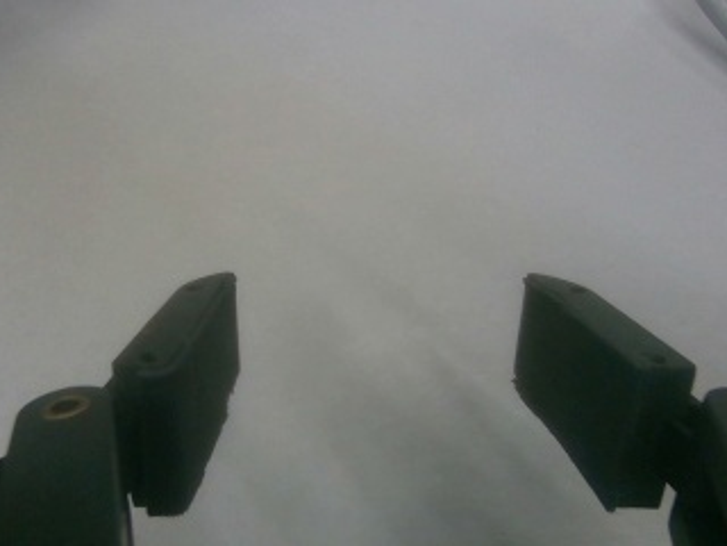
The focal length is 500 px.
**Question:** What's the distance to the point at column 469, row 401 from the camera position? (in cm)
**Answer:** 14.5 centimetres

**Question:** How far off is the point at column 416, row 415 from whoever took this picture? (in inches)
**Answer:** 5.6 inches

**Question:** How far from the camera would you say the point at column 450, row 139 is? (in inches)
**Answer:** 7.9 inches

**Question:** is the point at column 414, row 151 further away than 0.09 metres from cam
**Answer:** yep

